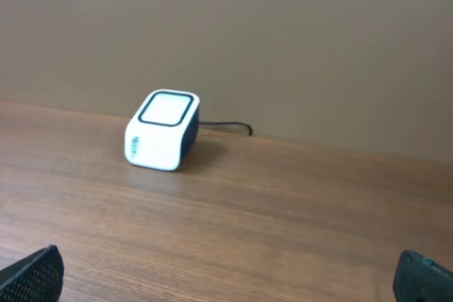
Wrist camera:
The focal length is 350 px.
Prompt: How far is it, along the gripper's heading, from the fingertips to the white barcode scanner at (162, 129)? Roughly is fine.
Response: That'd be 0.39 m.

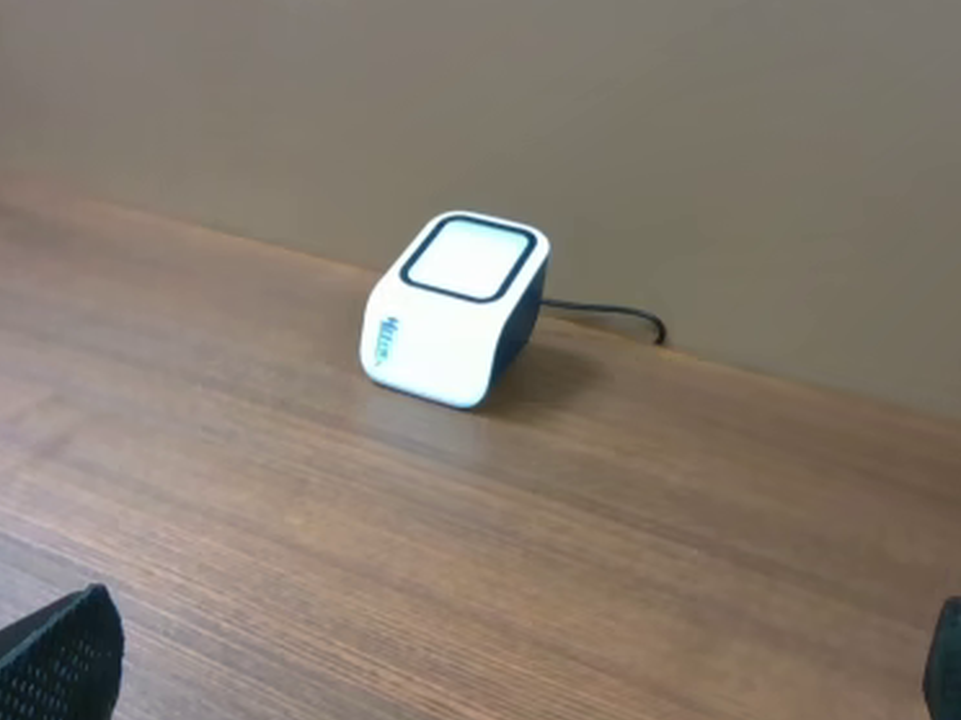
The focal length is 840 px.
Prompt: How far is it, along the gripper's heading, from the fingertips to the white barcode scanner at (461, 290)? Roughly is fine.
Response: That'd be 0.41 m.

